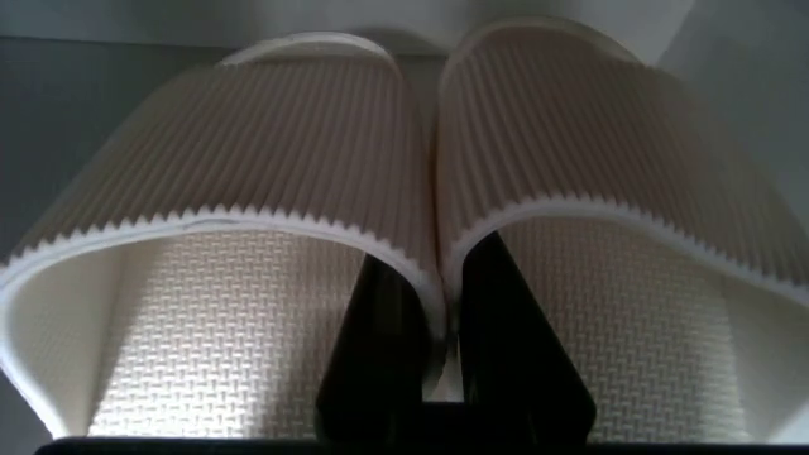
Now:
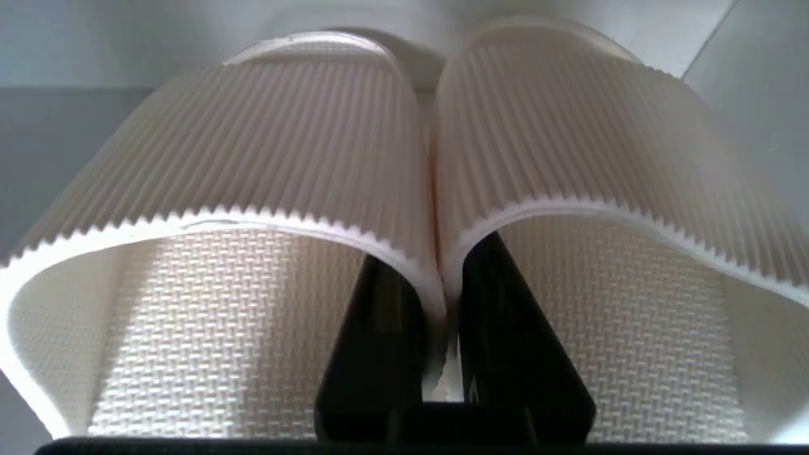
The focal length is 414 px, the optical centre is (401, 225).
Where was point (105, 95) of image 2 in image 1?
[163, 50]
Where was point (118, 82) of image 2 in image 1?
[175, 40]
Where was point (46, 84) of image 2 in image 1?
[113, 39]
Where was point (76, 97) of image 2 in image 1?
[139, 51]
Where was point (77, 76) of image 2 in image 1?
[141, 33]
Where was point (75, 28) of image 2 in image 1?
out of view
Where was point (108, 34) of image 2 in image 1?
out of view
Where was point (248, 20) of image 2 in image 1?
out of view
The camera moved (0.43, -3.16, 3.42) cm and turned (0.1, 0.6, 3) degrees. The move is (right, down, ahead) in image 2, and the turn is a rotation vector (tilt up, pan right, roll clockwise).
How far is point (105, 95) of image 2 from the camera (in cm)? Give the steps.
Match in image 1: (163, 50)
Lens distortion: small
Corrected for the turn = (163, 50) rotated by (-0.1, -0.6, -3) degrees = (148, 63)
Parallax in x = 148 - 105 = 43 px
Pixels from centre = 148 - 401 = -253 px
Depth = (focal length · move right - pixels from centre · move ahead) / parallax = (414 · 0.43 - (-253) · 3.42) / 43 = (178.02 - (-865.26)) / 43 = 1043.28 / 43 = 24.3 cm
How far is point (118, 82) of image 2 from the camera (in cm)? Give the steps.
Match in image 1: (175, 40)
Lens distortion: small
Corrected for the turn = (175, 40) rotated by (-0.1, -0.6, -3) degrees = (160, 52)
Parallax in x = 160 - 118 = 42 px
Pixels from centre = 160 - 401 = -241 px
Depth = (focal length · move right - pixels from centre · move ahead) / parallax = (414 · 0.43 - (-241) · 3.42) / 42 = (178.02 - (-824.22)) / 42 = 1002.24 / 42 = 23.9 cm
